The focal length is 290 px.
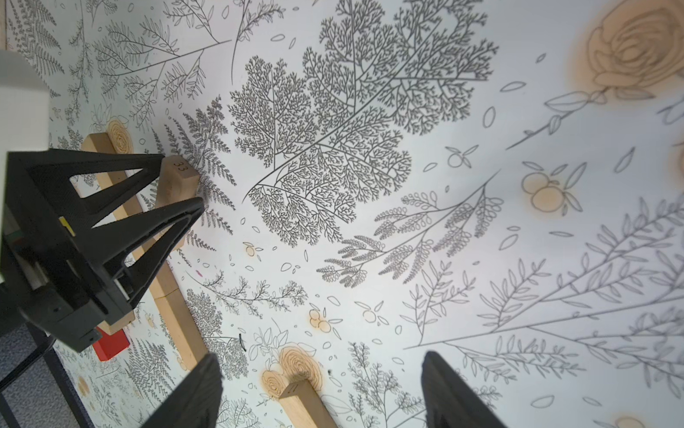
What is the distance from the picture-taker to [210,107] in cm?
18.5

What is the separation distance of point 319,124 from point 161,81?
0.134 m

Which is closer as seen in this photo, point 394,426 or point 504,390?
point 504,390

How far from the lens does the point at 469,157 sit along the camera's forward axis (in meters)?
0.130

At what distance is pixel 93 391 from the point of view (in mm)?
531

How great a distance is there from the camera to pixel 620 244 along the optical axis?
0.118 m

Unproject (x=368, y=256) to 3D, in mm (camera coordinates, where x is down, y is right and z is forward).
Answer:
(22, 14, 168)

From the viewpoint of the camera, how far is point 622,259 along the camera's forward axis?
4.71 inches

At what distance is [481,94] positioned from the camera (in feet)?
0.397

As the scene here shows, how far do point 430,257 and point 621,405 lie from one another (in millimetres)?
93

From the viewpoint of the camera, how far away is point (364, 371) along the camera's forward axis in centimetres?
19.7

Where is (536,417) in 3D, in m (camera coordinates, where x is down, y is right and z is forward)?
(0.092, 0.094, 0.155)

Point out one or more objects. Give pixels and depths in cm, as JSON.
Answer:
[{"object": "red block", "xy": [110, 343], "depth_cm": 35.6}]

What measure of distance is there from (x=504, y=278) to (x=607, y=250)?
3.7 cm

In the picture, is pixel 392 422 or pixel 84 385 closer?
pixel 392 422

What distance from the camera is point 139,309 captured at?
327 millimetres

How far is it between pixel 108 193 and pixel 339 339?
19.2cm

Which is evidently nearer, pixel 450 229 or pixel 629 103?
pixel 629 103
